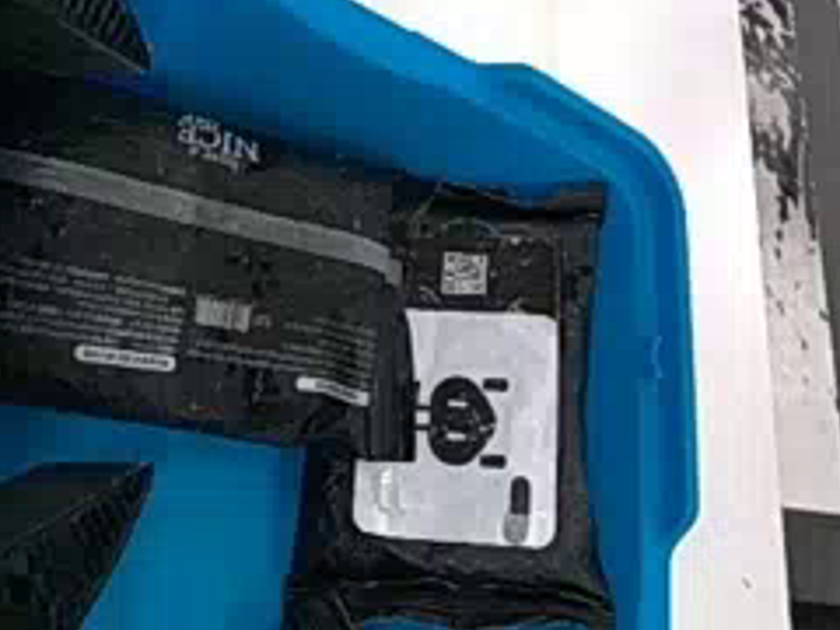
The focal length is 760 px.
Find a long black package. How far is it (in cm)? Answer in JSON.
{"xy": [145, 274], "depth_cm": 18.8}
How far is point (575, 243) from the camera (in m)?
0.244
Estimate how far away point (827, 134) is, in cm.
227.2
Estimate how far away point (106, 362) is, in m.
0.180
